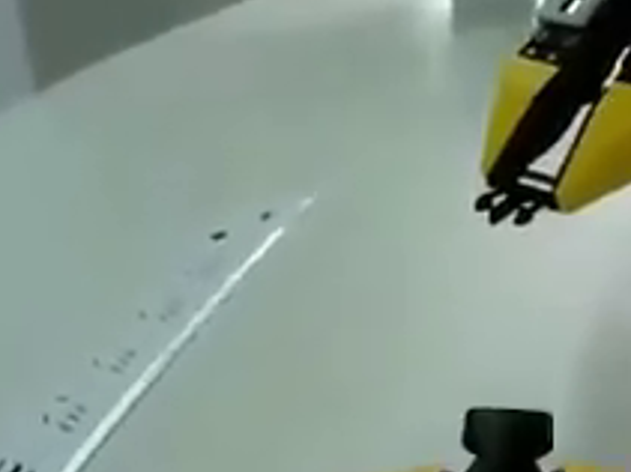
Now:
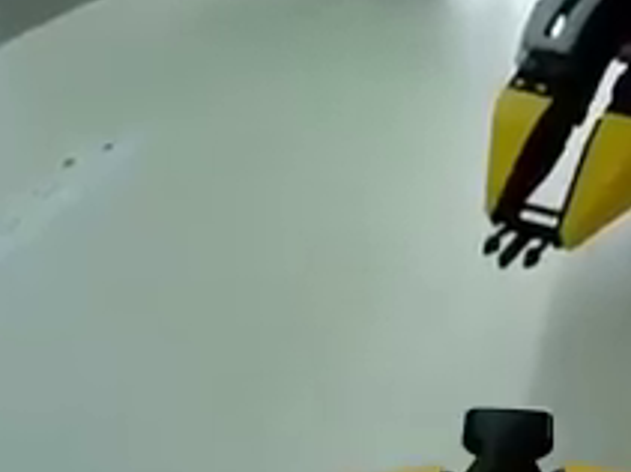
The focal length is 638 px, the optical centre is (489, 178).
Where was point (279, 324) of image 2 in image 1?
[587, 439]
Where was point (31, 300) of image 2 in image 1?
[237, 418]
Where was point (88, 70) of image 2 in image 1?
[190, 117]
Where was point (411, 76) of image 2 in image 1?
hidden
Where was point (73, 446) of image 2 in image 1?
out of view
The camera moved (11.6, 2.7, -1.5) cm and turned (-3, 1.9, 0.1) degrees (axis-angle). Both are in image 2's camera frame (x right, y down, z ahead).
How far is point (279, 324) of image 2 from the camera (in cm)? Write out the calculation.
Match in image 1: (587, 439)
Lens distortion: too large to triangulate
Depth by eye ~ 24.7 cm
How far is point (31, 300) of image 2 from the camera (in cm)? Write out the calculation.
Match in image 1: (237, 418)
Lens distortion: too large to triangulate
Depth by eye ~ 25.5 cm
